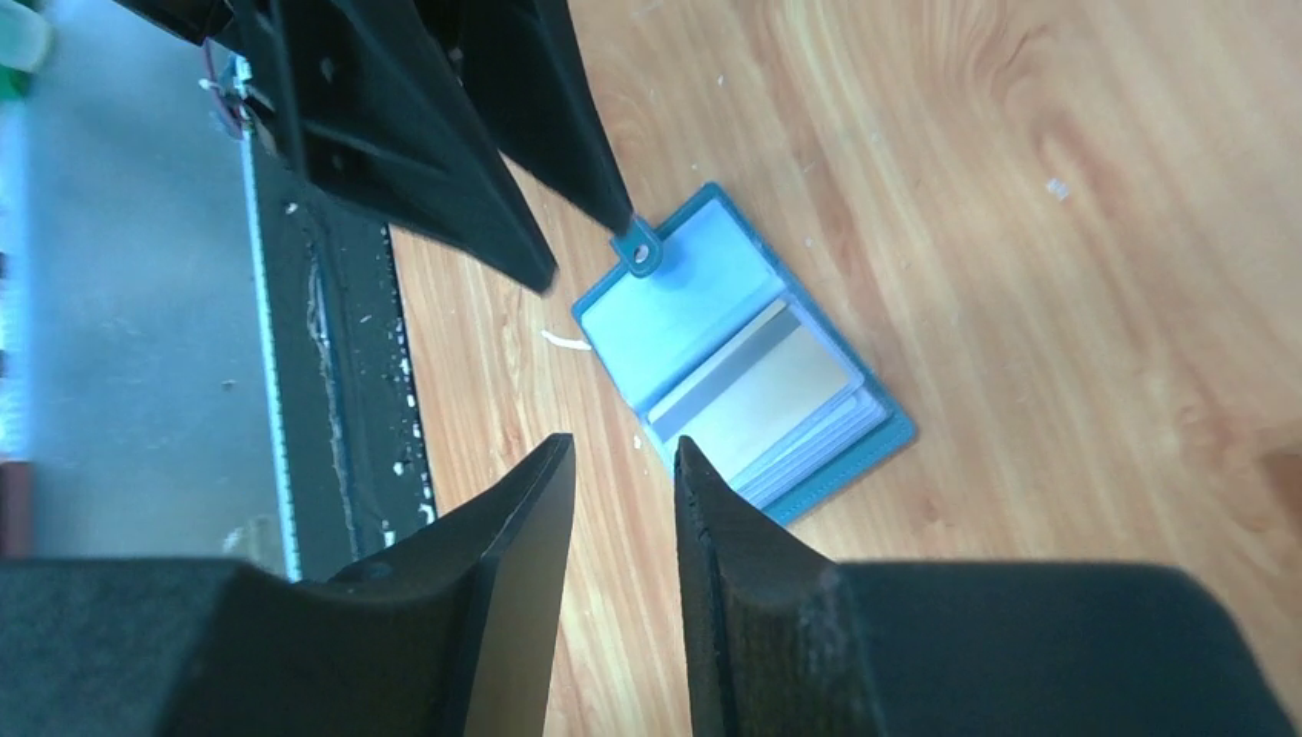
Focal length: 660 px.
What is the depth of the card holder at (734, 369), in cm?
32.1
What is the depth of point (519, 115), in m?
0.209
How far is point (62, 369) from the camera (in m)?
0.596
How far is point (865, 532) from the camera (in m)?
0.286
